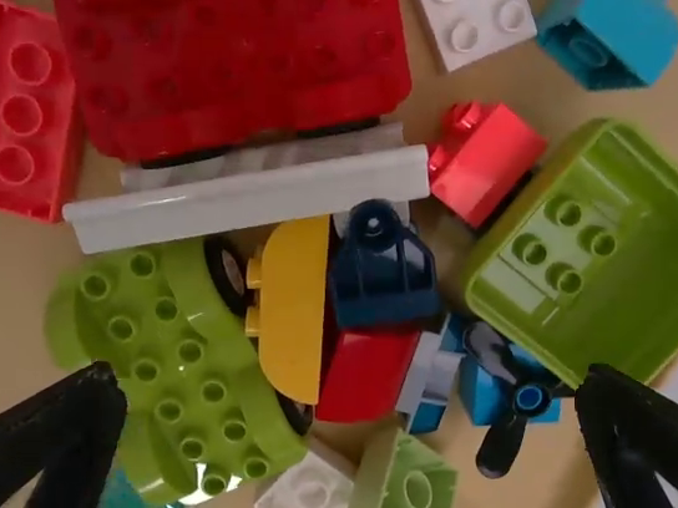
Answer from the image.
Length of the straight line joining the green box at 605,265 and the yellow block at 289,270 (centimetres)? about 10.5 cm
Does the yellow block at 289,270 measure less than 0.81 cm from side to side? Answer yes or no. no
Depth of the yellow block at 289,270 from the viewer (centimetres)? about 14.6 cm
